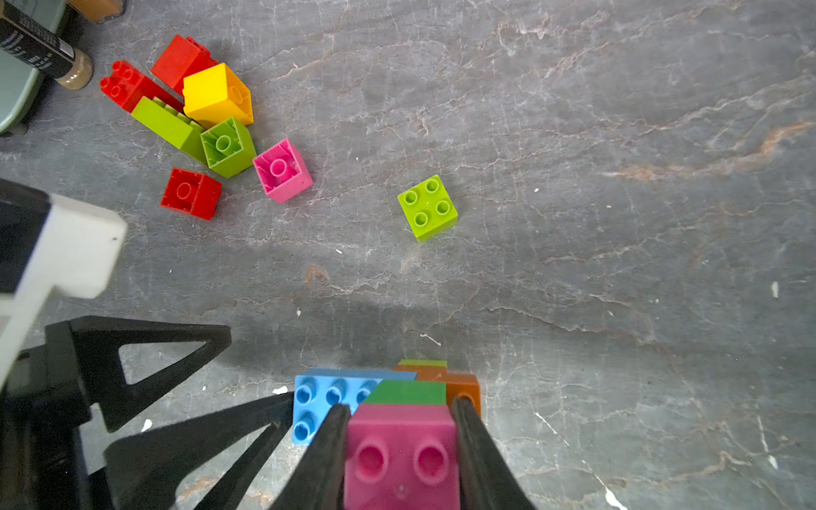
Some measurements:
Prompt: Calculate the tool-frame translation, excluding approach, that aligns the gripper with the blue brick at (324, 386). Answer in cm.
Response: It's 4.0cm to the left and 3.5cm down in the gripper's frame.

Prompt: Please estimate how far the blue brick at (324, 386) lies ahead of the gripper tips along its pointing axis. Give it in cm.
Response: Around 4.0cm to go.

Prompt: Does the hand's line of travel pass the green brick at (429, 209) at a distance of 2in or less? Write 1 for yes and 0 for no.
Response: 1

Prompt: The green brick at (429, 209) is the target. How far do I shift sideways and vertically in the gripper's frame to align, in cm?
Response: It's 1.8cm to the right and 2.6cm up.

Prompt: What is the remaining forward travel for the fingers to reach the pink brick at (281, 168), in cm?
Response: 16.6cm forward.

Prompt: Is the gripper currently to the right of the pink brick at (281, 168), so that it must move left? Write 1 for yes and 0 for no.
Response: 1

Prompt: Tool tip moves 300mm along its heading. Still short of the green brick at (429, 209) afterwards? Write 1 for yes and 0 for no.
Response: 0

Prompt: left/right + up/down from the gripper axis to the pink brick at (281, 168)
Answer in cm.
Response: Shift 9.5cm to the left and 4.3cm up.

